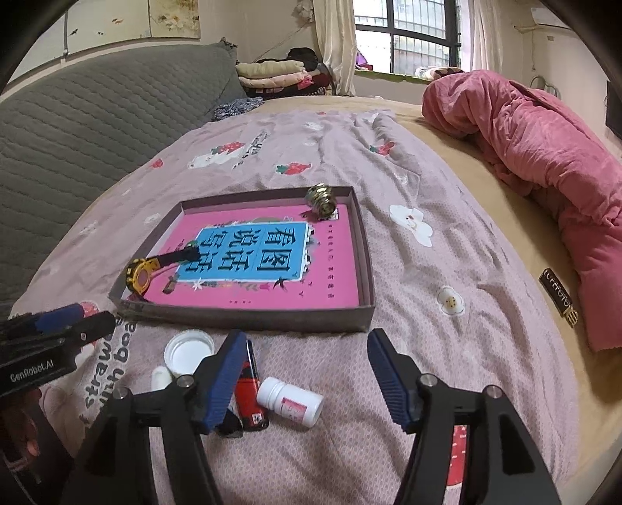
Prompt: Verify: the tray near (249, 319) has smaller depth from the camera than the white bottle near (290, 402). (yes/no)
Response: No.

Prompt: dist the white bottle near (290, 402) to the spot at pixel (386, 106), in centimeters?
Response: ~142.9 cm.

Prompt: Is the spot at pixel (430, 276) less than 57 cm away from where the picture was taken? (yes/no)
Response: Yes.

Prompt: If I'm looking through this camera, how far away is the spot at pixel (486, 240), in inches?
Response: ~11.1 in.

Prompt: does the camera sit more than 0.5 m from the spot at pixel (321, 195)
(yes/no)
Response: No.

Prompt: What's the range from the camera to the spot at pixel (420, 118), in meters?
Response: ~0.876 m.

